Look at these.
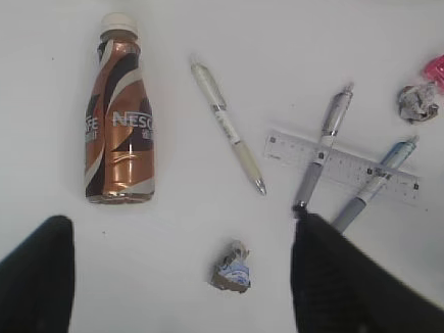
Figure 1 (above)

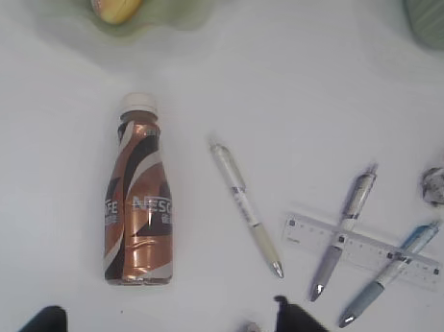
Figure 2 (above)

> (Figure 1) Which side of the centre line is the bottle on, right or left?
left
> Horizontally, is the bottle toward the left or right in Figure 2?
left
